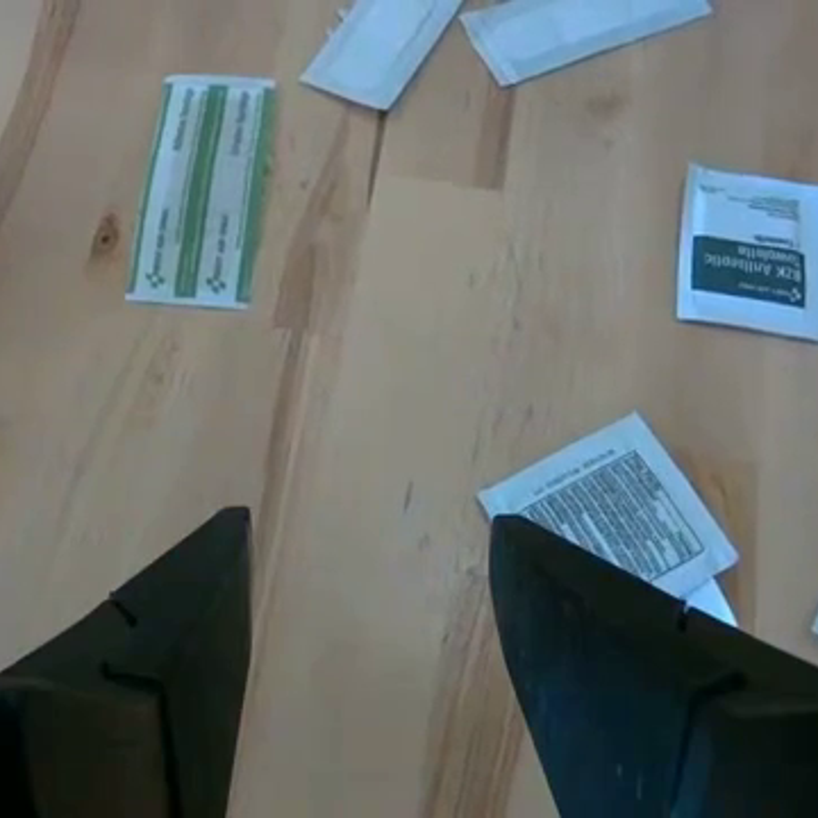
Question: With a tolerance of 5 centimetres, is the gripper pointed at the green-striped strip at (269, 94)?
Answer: No

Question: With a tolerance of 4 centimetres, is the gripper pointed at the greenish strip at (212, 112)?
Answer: No

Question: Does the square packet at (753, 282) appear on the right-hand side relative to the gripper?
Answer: Yes

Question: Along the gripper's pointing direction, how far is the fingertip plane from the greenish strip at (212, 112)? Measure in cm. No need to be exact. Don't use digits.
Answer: Eighteen centimetres

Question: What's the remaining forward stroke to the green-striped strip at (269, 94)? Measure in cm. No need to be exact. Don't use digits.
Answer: Nineteen centimetres

